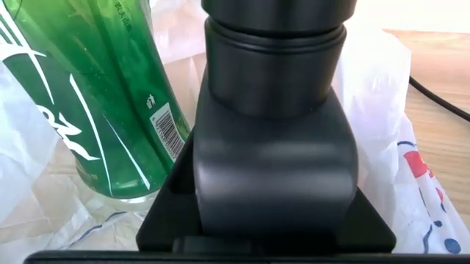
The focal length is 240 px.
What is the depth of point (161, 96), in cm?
12.7
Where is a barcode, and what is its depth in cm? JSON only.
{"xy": [170, 132], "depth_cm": 14.1}
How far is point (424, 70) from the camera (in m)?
0.27
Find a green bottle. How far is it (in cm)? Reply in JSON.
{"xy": [88, 110], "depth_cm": 10.4}
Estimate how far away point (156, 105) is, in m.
0.12
